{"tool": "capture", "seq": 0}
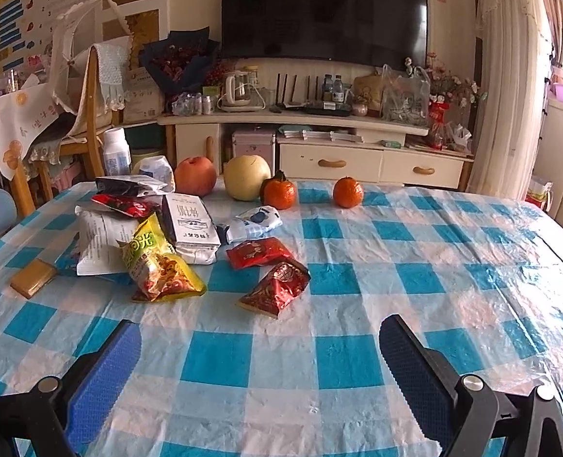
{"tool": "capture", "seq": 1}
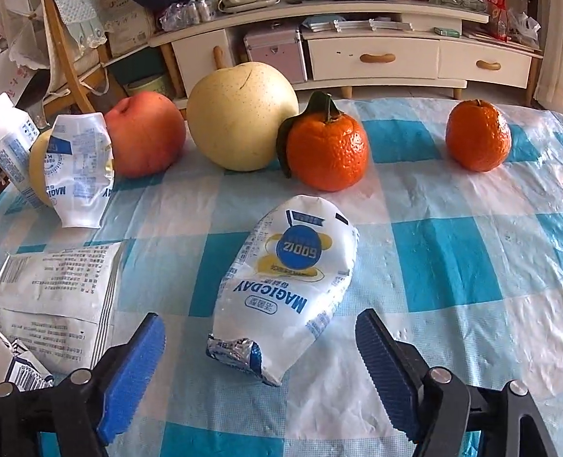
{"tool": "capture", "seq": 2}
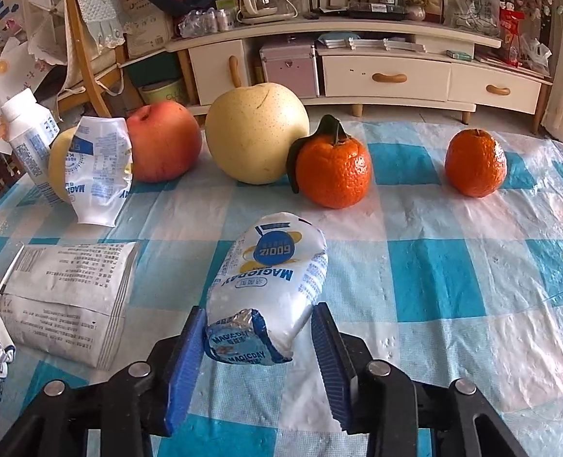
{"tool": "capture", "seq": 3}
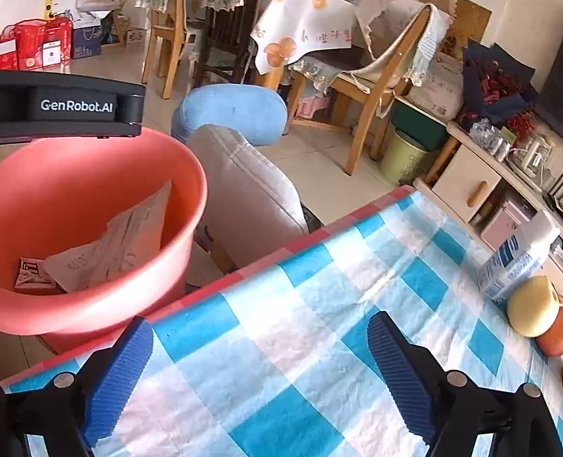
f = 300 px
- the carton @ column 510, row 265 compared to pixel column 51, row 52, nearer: The carton @ column 510, row 265.
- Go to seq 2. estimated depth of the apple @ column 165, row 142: 22.4 centimetres.
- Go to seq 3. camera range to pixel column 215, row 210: 37.8 centimetres.
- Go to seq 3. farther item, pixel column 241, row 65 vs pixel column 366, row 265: Pixel column 241, row 65.
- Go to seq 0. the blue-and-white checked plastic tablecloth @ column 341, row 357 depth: 23.6 centimetres.
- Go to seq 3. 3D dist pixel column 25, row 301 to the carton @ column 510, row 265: 45.3 centimetres.
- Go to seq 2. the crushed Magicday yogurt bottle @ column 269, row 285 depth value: 11.7 centimetres.
